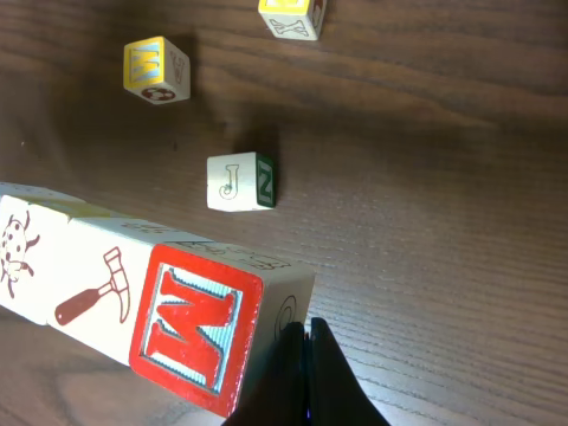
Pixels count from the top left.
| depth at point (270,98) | 24.2 centimeters |
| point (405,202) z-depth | 21.3 centimeters |
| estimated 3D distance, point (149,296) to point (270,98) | 18.2 centimeters |
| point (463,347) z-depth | 19.9 centimeters |
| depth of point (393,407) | 20.8 centimeters |
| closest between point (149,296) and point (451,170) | point (149,296) |
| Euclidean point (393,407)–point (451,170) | 13.3 centimeters |
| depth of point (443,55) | 21.1 centimeters |
